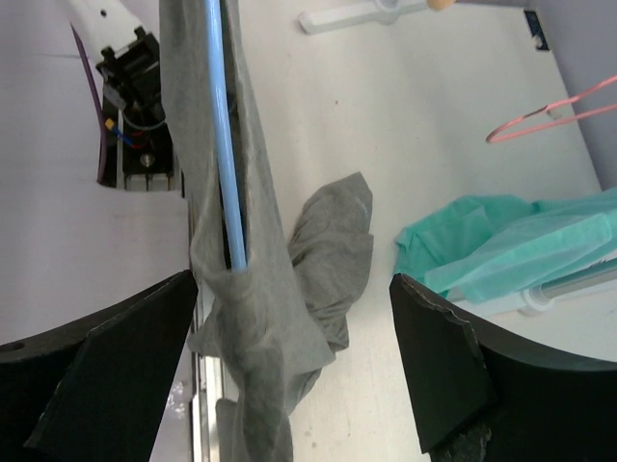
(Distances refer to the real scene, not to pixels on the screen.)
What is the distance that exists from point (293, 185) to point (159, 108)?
21.8cm

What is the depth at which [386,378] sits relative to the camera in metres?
0.523

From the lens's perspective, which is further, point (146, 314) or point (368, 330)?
point (368, 330)

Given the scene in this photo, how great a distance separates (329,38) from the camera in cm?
68.4

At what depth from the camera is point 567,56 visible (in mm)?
754

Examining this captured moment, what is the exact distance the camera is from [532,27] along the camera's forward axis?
0.790 metres

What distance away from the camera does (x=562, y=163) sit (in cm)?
69.4

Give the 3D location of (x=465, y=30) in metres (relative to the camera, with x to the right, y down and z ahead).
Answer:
(0.315, -0.416, 0.752)

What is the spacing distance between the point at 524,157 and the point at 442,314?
2.308 ft

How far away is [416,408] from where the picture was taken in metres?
0.113

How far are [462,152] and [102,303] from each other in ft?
2.007

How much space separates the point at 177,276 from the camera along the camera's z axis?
0.128 metres

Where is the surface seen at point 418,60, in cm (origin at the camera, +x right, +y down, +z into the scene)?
(20.7, -33.3, 70.7)

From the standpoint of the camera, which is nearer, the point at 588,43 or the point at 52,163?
the point at 52,163

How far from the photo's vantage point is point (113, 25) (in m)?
0.422

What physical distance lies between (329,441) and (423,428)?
43.5cm

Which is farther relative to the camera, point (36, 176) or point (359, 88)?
point (359, 88)

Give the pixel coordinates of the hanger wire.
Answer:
[224,144]

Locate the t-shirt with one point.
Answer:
[260, 318]
